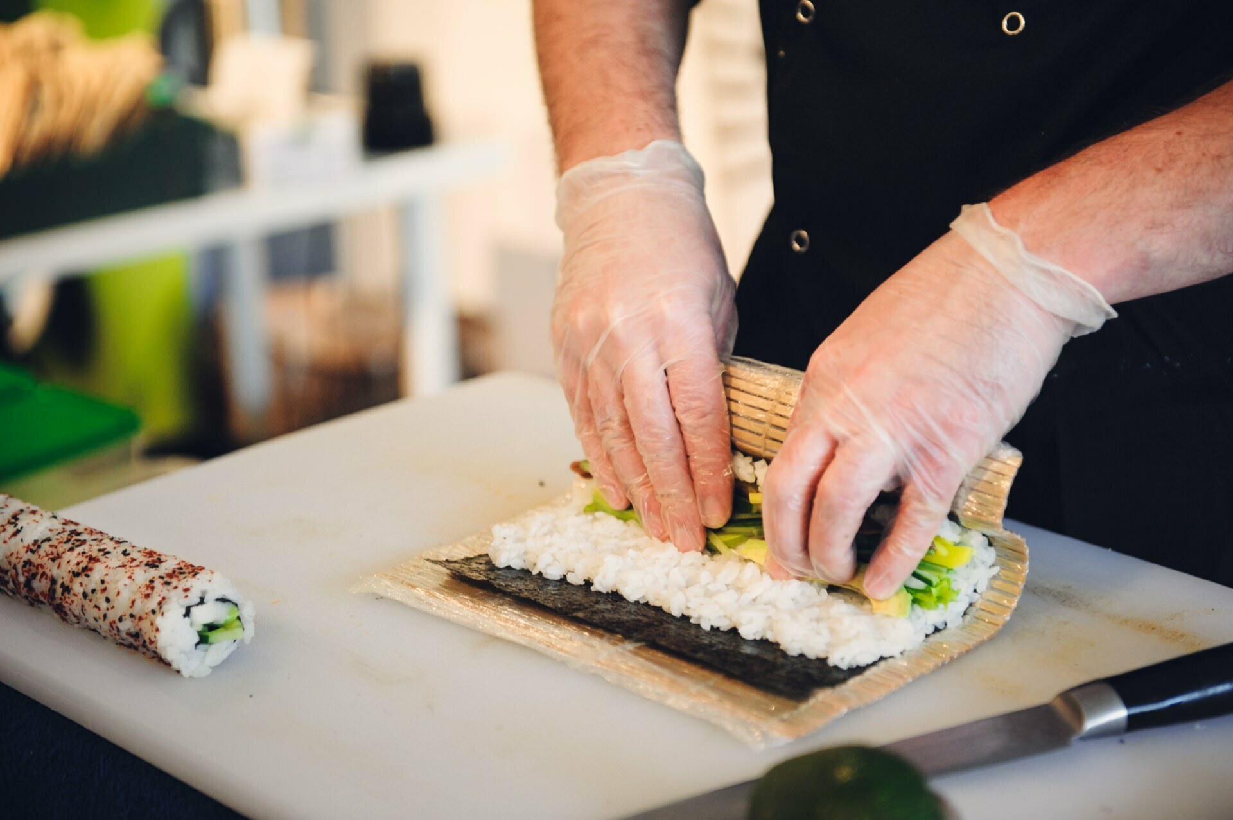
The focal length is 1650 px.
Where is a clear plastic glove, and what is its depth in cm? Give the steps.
Location: (648, 337)
Endpoints: (627, 152), (682, 548)
Size in the image = √((682 − 627)² + (548 − 152)²) = 400 px
True size ≈ 18.1 cm
Depth = focal length × true size ÷ size in the image = 1650 × 18.1 ÷ 400 = 74.7 cm
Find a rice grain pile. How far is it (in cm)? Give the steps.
Location: (729, 585)
Endpoints: (492, 540), (958, 621)
Size in the image = √((958 − 492)² + (621 − 540)²) = 473 px
True size ≈ 19.9 cm
Depth = focal length × true size ÷ size in the image = 1650 × 19.9 ÷ 473 = 69.4 cm
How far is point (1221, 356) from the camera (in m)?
0.731
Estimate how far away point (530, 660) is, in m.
0.665
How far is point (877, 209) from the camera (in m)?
0.790
